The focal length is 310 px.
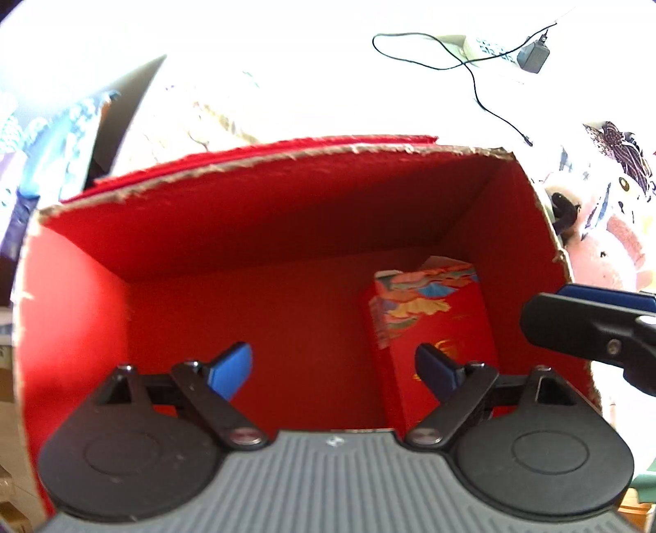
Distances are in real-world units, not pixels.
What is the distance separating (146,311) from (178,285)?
0.146 ft

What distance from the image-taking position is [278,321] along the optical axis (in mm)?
271

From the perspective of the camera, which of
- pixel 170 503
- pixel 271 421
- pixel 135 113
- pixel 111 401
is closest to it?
pixel 170 503

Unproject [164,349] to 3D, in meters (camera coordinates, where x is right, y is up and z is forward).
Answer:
(-0.164, -0.073, 0.251)

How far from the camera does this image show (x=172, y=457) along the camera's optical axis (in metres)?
0.05

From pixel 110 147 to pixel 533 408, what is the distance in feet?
1.77

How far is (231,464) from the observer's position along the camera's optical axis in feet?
0.17

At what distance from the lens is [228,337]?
0.26 meters

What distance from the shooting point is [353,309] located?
0.913 feet

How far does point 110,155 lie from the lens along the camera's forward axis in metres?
0.34

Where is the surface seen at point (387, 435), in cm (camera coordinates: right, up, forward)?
(1.2, -3.7, 6.2)

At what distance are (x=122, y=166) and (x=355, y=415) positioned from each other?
1.387 feet

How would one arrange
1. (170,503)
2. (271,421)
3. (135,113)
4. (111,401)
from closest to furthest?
(170,503), (111,401), (271,421), (135,113)

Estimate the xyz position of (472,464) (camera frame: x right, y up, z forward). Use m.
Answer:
(0.028, -0.039, 0.049)

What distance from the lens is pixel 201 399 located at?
2.93 inches

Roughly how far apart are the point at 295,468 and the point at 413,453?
0.03 meters

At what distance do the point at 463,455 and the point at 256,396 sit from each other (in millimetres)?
229

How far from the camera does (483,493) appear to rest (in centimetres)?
4.1

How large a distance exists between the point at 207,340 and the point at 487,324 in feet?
0.81

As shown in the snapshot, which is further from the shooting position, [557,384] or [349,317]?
[349,317]

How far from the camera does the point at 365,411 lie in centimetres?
25.1

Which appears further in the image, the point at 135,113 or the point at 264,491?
the point at 135,113

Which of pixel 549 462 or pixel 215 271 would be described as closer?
pixel 549 462
